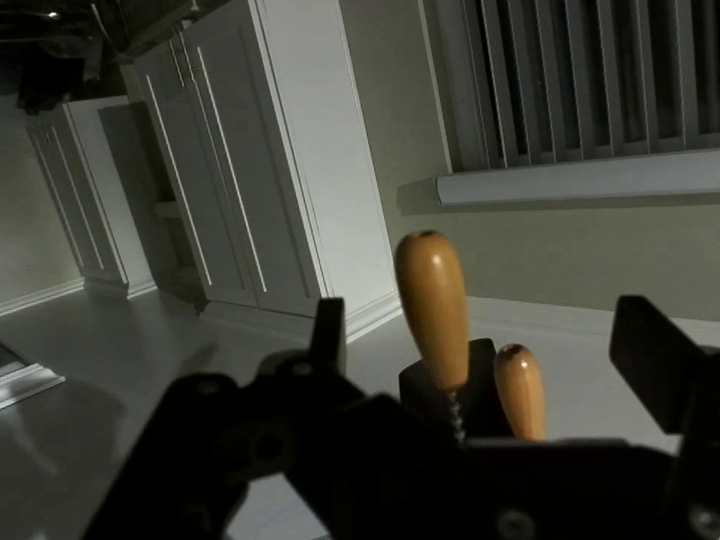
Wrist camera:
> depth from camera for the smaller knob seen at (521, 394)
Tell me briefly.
Roughly 0.18m from the viewpoint.
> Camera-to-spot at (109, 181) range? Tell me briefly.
Close to 3.24m.
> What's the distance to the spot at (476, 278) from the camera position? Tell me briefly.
That's 1.79m.
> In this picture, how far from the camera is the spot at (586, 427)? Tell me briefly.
About 1.12m.
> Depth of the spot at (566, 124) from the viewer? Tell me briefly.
The spot at (566, 124) sits about 1.43m away.
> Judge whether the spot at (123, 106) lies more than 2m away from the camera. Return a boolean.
True
